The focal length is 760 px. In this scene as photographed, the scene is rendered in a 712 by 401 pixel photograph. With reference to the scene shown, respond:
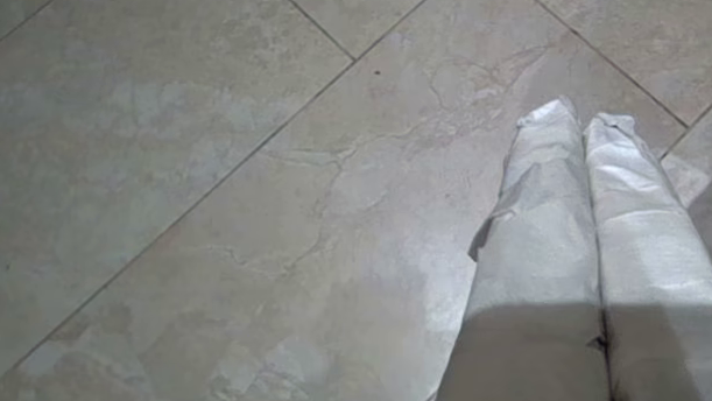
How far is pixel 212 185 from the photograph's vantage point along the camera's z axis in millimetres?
898

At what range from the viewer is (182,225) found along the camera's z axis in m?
0.89

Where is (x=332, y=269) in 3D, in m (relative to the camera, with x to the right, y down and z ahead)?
(-0.021, 0.074, 0.842)

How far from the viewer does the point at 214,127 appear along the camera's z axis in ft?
3.01

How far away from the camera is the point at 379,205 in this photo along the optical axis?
0.85m

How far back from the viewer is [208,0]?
96.8 cm

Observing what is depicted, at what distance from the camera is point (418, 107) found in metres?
0.87

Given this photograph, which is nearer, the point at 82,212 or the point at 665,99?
the point at 665,99

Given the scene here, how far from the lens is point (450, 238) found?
823 millimetres

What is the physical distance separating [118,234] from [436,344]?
37.4 centimetres

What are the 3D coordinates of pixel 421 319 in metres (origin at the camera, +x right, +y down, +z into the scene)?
(0.070, 0.125, 0.805)

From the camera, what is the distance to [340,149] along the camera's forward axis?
0.88 metres

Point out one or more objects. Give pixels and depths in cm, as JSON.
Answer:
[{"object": "floor", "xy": [231, 91], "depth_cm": 92.7}]

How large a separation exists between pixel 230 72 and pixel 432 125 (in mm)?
251

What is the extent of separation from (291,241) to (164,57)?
0.28 meters

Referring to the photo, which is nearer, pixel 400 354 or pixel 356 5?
pixel 400 354

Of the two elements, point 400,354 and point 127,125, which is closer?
point 400,354

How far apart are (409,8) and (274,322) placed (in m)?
0.39
